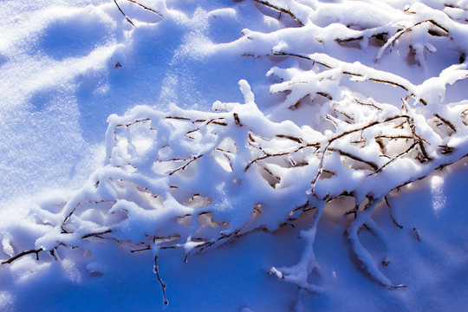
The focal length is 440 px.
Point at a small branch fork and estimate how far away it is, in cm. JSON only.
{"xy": [160, 280], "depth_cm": 77.9}
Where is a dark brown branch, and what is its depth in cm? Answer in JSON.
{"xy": [356, 158], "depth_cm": 86.7}
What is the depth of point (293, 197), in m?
0.844
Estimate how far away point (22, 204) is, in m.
0.892
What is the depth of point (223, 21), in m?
1.164
